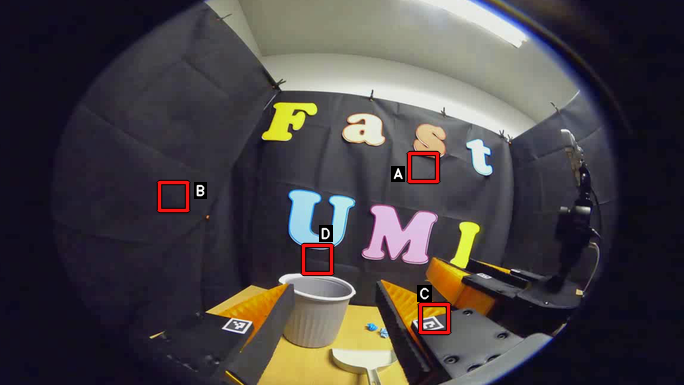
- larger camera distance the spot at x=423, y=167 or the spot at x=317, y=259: The spot at x=423, y=167.
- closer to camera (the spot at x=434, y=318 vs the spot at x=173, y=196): The spot at x=434, y=318.
